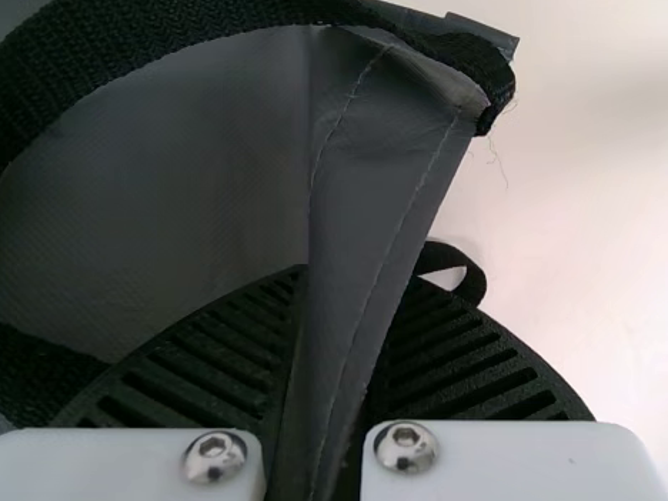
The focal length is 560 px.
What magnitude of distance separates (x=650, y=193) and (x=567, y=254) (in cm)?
9.2

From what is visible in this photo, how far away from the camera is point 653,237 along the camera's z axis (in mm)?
386

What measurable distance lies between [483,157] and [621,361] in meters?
0.17

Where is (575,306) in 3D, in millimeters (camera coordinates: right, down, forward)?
(163, 38, 363)

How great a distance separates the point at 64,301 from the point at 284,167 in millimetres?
112

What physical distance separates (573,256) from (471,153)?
3.92 inches

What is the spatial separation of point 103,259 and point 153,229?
24 mm

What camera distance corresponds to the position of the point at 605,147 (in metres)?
0.40

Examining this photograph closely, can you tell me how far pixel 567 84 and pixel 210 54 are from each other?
10.50 inches

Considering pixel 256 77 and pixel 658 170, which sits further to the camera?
pixel 658 170

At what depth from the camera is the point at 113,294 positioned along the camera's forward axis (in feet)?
0.81

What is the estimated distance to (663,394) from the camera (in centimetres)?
35.8

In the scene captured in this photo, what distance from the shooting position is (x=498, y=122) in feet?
1.26

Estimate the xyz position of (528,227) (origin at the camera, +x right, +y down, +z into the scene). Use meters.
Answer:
(0.133, -0.016, 0.370)

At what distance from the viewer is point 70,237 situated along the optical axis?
24.8 cm

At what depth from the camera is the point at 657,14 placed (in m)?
0.44

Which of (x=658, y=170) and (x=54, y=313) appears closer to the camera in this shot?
(x=54, y=313)

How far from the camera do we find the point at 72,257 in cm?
24.6

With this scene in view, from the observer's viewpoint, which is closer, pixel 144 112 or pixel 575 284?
pixel 144 112

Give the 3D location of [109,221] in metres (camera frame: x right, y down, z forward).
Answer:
(-0.098, -0.013, 0.254)

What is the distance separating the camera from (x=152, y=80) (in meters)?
0.28
